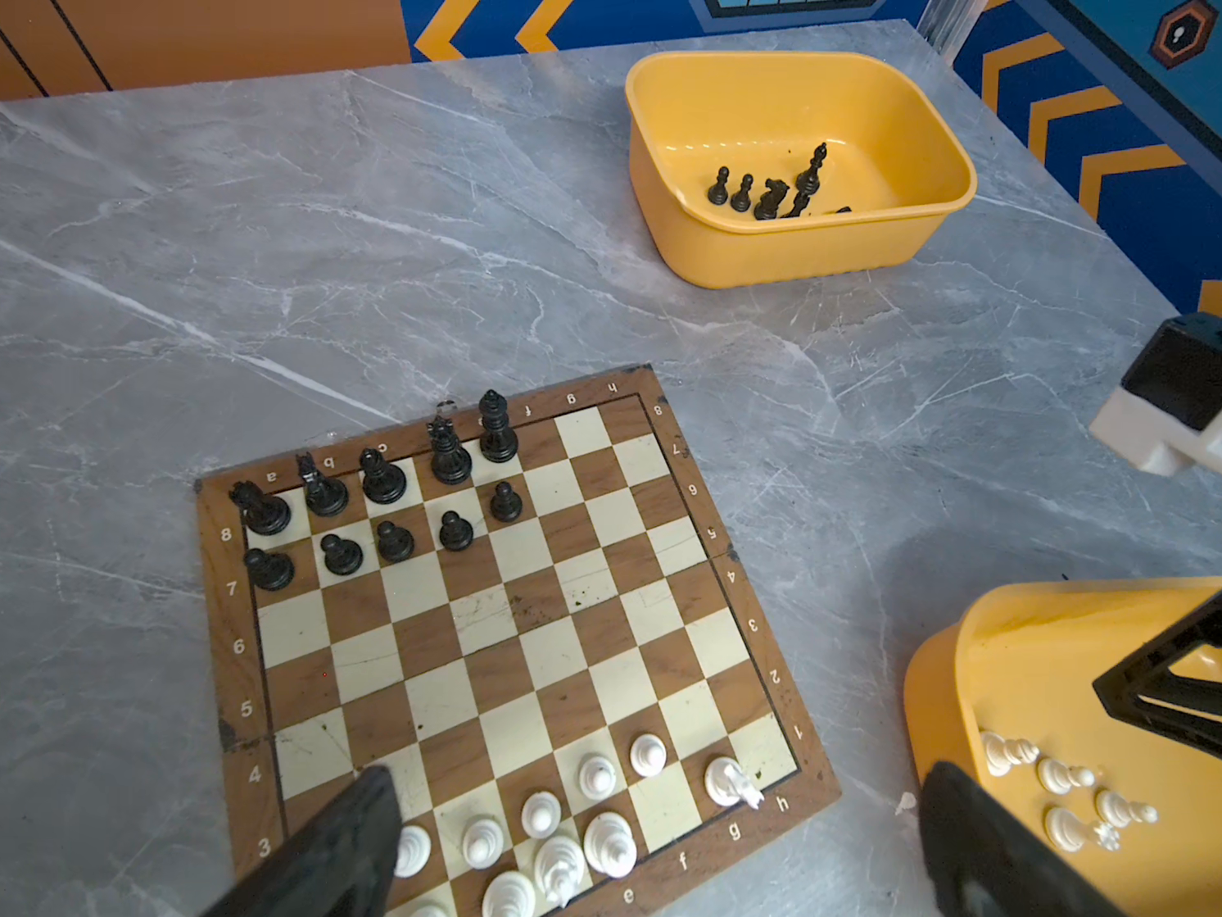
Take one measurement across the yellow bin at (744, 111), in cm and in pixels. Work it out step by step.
True span: about 17.6 cm
Edges: (797, 52), (808, 276)
Apparent span = sqrt((808 - 797)^2 + (276 - 52)^2) = 224 px
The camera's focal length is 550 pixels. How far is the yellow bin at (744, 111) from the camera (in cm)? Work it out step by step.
Distance from the camera = focal length * true span / apparent span = 550 * 17.6 / 224 = 43.2 cm
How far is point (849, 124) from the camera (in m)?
0.47
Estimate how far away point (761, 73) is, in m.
0.42
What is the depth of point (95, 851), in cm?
21.5
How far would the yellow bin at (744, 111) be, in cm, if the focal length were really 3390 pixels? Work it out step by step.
Distance from the camera = focal length * true span / apparent span = 3390 * 17.6 / 224 = 266.4 cm
